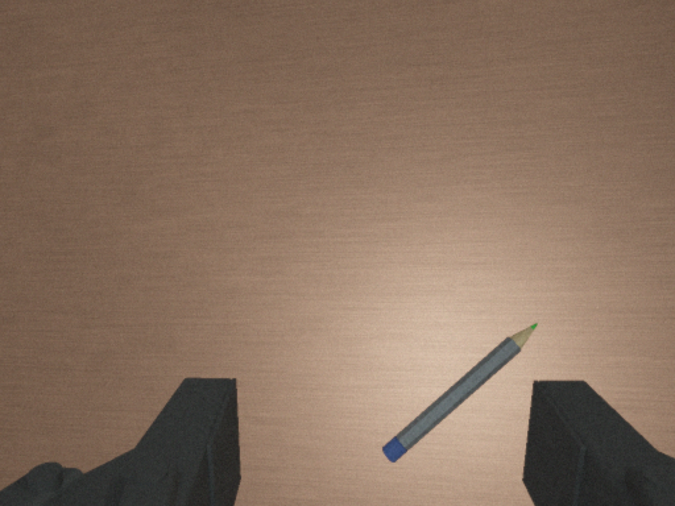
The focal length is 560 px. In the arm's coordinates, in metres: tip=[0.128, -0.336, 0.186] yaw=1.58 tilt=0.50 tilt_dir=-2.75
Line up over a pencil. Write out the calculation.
Pencil: pixel (456, 394)
Where the gripper would land: (428, 387)
Offset right in the image: about 0.016 m
Offset up in the image: about -0.003 m
Image right, in the arm's axes = (cos(yaw), sin(yaw)) = (cos(1.58), sin(1.58)) = (-0.009, 1.000)
Image up, in the arm's axes = (-sin(yaw), cos(yaw)) = (-1.000, -0.009)
Move = offset right * image right + offset up * image up = 0.016 * (-0.009, 1.000) + (-0.003) * (-1.000, -0.009) = (0.003, 0.016) m
Target = tip + move = (0.128, -0.336) + (0.003, 0.016) = (0.131, -0.320) m
Length of the move = sqrt(0.003^2 + 0.016^2) = 0.016 m
Already lined up (within 0.02 m)? 0.016 < 0.02, so yes
